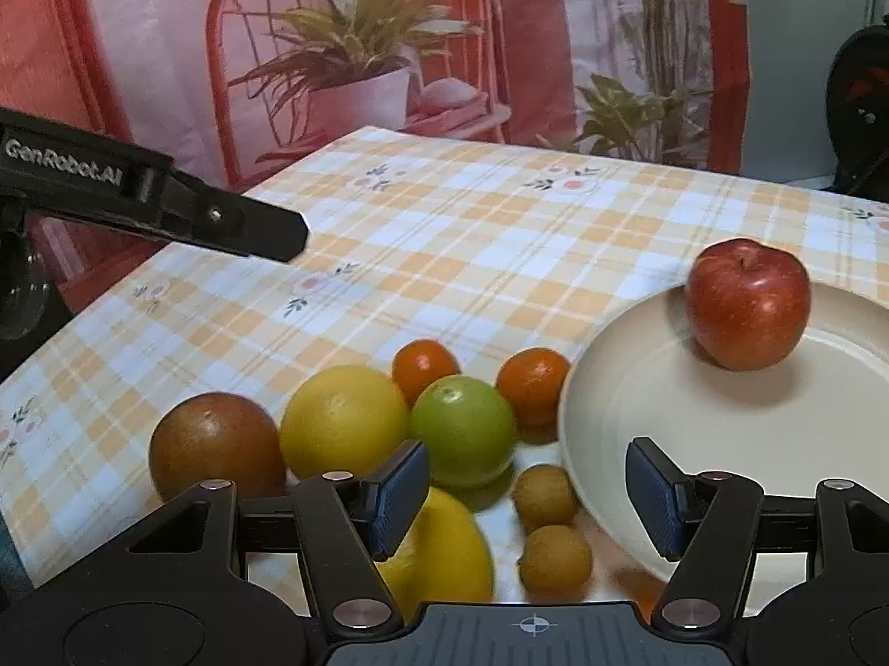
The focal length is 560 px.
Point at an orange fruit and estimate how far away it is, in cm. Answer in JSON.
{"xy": [530, 378], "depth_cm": 24.6}
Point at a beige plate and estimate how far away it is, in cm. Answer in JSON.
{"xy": [867, 402], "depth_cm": 23.2}
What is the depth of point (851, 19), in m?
1.188
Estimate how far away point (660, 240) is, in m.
0.380
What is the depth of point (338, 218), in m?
0.467
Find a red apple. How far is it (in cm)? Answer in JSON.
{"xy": [747, 290], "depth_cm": 23.1}
